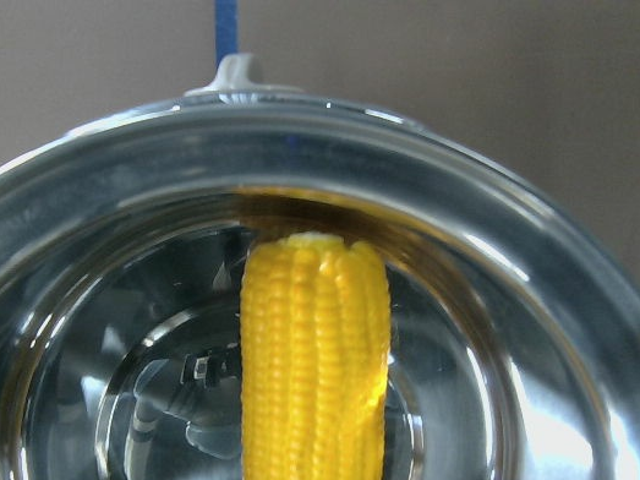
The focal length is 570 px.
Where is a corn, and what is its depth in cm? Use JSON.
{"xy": [315, 300], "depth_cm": 17.9}
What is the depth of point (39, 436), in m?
0.21
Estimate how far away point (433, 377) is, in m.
0.23
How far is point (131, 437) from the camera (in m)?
0.23
